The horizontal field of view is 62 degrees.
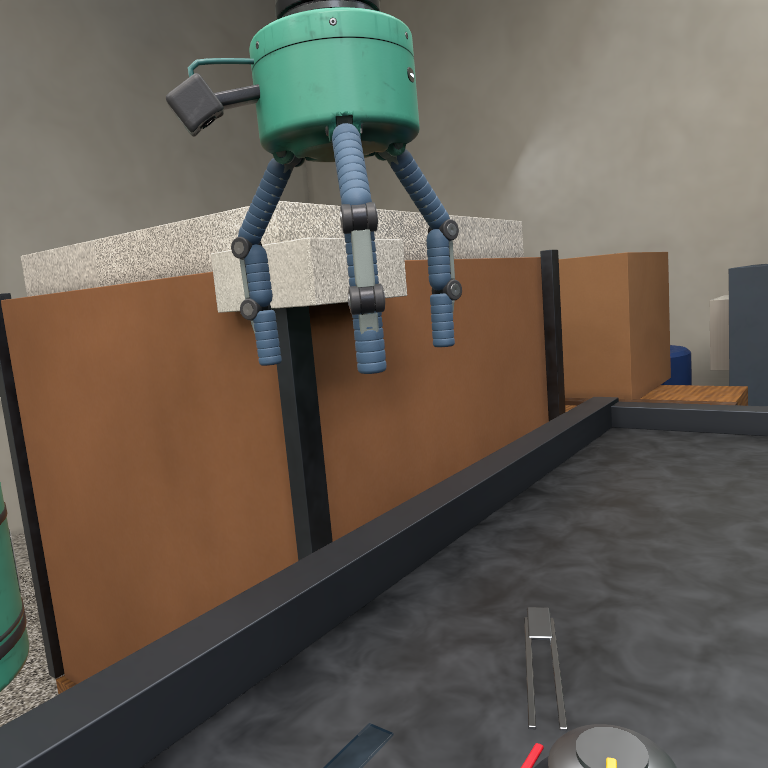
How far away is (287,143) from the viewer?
0.39 m

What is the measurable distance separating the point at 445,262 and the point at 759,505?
0.74m

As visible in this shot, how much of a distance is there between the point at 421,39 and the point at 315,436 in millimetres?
4536

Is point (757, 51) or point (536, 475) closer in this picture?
point (536, 475)

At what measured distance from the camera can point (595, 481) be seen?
3.595 feet

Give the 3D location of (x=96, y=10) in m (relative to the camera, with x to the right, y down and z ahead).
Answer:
(-1.850, -2.403, 4.102)

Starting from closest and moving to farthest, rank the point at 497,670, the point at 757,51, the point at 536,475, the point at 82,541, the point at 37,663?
the point at 497,670
the point at 536,475
the point at 82,541
the point at 37,663
the point at 757,51

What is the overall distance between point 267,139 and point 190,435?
1.09 m

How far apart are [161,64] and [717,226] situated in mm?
3865

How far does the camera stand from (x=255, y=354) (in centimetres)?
121.5

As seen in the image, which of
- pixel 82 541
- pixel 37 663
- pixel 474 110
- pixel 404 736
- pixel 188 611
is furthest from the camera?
pixel 474 110

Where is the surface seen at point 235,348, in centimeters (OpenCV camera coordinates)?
(-29.0, -6.9, 124.6)

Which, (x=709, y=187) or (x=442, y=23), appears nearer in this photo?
(x=709, y=187)

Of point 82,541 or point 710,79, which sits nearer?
point 82,541

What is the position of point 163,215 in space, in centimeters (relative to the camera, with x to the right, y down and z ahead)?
(-156.4, -119.5, 452.3)

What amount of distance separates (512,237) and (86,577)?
1.61 metres

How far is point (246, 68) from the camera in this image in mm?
5109

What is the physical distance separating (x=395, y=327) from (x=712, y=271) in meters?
3.22

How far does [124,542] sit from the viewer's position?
5.318 feet

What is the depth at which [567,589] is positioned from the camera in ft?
2.39

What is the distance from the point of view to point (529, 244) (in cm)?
458.1

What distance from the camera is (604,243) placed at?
14.018 feet

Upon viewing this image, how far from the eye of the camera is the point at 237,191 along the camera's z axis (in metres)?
5.06
